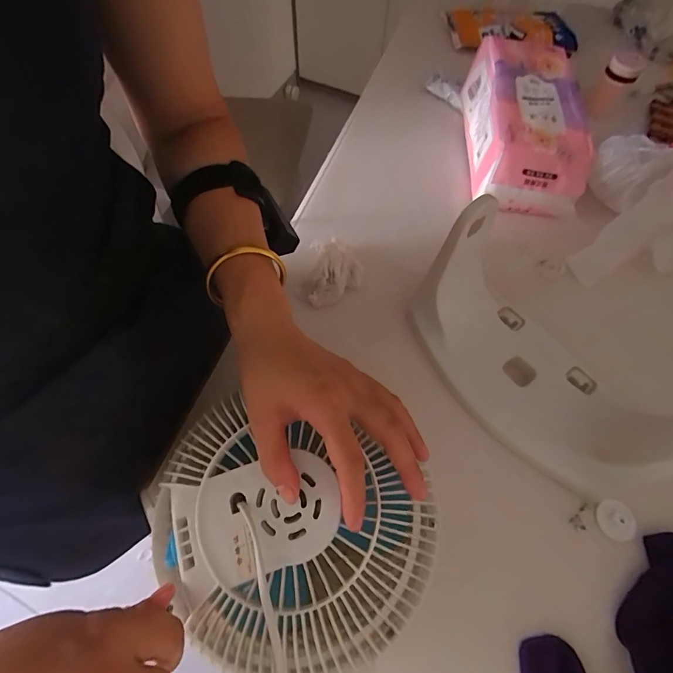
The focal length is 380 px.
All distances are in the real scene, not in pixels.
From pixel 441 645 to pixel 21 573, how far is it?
0.406 meters

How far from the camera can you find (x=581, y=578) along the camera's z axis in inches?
13.48

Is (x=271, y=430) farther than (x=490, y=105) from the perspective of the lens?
No

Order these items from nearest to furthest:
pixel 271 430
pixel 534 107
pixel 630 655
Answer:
pixel 271 430, pixel 630 655, pixel 534 107

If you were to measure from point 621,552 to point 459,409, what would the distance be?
187 millimetres

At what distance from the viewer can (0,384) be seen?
230mm

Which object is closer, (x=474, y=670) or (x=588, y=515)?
(x=474, y=670)

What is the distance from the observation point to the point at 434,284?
395mm

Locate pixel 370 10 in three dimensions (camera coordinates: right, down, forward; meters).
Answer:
(0.138, -1.309, 1.534)

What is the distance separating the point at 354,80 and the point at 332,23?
259mm

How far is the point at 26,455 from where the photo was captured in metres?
0.247

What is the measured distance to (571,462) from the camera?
1.189 ft

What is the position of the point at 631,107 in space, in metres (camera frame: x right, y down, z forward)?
(0.574, -0.445, 0.743)

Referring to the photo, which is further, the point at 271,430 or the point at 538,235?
the point at 538,235

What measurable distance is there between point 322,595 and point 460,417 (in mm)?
241

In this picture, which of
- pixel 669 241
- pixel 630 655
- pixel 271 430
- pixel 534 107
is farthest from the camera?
pixel 534 107

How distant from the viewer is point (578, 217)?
50.9 centimetres

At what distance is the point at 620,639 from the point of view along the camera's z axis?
0.324 meters

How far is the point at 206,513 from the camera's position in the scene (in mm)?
243

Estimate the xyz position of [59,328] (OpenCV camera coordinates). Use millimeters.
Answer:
(-181, -5, 249)

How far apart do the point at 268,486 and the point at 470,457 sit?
0.236 m

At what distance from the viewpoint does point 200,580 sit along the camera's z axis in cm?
23.0

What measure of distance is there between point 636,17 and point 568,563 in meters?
1.011
